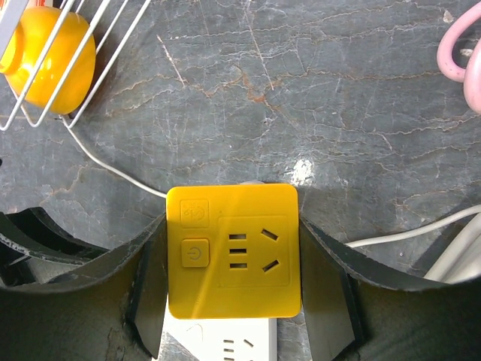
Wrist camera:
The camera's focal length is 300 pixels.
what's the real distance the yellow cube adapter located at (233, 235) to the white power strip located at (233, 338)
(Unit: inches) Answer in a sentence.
I get 4.6 in.
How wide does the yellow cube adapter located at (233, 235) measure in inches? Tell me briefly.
Looks like 2.2 in.
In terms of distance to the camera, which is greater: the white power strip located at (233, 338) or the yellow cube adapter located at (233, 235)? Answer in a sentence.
The more distant is the white power strip.
